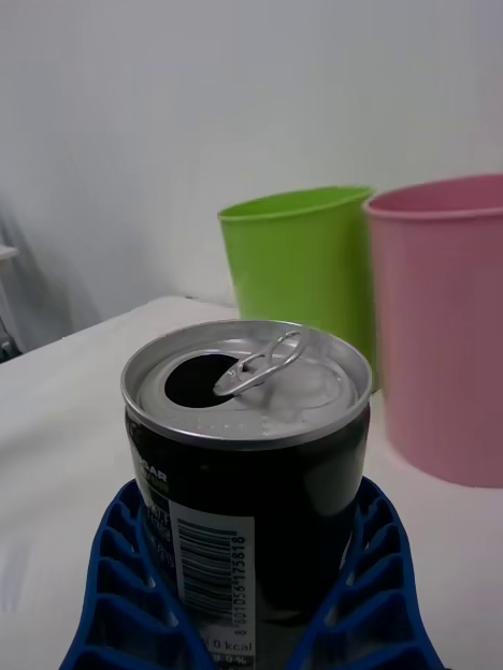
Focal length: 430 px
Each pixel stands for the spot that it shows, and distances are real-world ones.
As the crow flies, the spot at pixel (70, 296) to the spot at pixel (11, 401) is 967 mm.
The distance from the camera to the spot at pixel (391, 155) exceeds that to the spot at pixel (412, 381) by 138 mm.
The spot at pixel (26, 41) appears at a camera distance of 993 mm.
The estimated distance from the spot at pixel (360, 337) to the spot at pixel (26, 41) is 1100 mm.
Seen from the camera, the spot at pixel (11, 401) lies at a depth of 630 mm.
